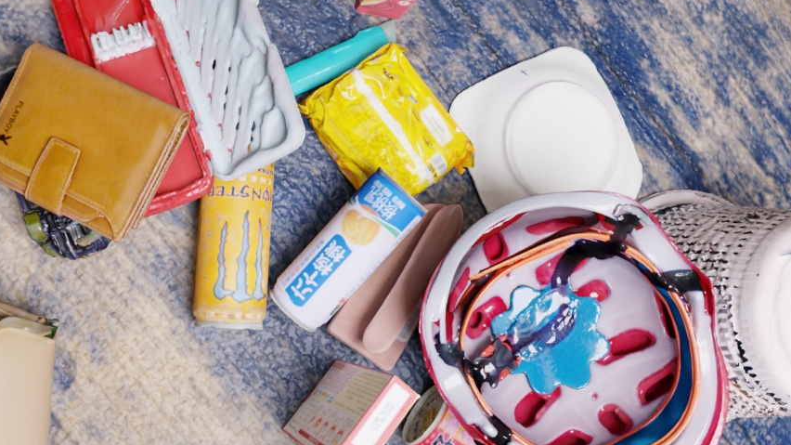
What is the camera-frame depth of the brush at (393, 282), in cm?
70.5
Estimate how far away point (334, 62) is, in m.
0.719
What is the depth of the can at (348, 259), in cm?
67.8
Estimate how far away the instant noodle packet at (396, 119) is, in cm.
72.3
